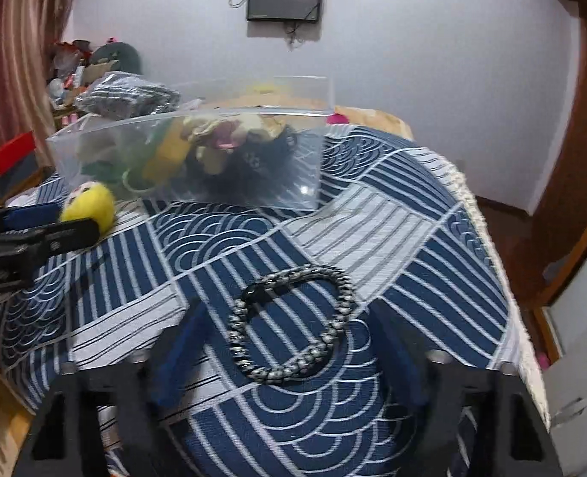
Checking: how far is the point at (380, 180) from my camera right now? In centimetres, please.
The depth is 19.4 cm.
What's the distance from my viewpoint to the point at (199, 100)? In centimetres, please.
It's about 27.1 cm away.
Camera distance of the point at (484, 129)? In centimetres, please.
127.9 cm.
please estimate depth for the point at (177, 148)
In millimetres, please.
Around 160 mm.
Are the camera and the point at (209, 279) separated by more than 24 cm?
No.
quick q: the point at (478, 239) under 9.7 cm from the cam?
No.
